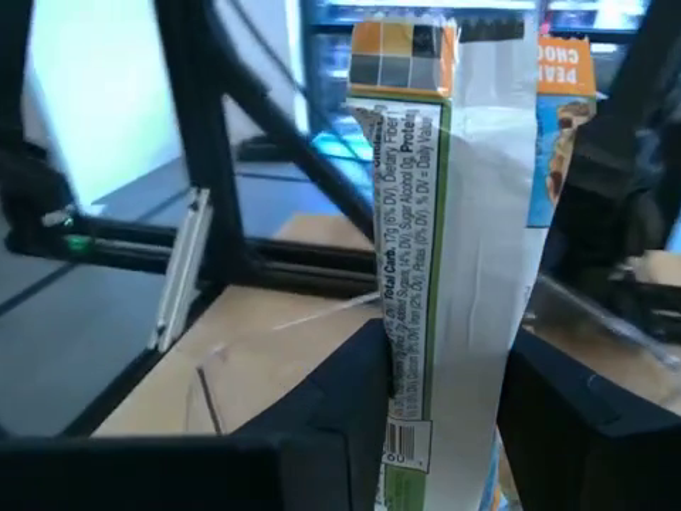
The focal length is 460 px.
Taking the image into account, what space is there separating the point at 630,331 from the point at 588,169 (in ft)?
0.529

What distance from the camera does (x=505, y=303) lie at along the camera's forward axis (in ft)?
0.270

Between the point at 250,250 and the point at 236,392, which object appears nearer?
the point at 236,392

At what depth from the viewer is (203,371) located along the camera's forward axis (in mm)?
389

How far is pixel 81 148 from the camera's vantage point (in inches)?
101.24

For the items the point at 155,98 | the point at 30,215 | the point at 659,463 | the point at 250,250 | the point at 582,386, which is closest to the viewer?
the point at 659,463

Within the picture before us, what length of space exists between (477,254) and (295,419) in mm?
41

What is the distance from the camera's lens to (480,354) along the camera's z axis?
87 mm

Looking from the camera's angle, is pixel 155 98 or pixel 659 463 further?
pixel 155 98

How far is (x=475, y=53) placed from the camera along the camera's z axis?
75 mm

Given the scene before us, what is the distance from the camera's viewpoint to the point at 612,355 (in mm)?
378

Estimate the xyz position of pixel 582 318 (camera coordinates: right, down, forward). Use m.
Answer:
(0.225, 0.059, 0.407)

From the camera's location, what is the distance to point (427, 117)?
0.248ft

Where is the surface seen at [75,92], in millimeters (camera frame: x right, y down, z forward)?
(-1328, -822, 2488)

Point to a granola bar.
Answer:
(420, 270)

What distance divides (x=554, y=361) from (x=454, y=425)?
1.12 inches

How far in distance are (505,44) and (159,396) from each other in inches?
14.48

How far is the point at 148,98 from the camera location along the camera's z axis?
9.552ft
